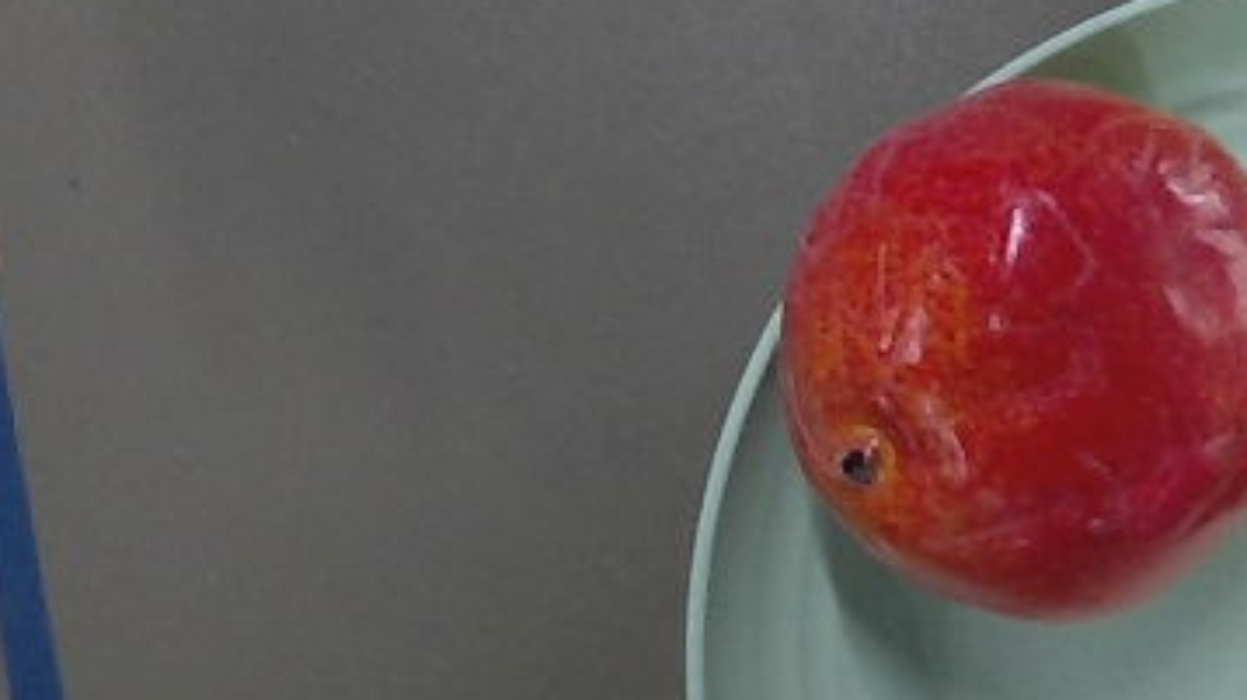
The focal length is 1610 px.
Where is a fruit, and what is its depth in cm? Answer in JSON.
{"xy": [1050, 304], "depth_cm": 21.3}
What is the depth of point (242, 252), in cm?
30.8
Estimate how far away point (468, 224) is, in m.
0.304
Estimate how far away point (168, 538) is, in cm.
30.0
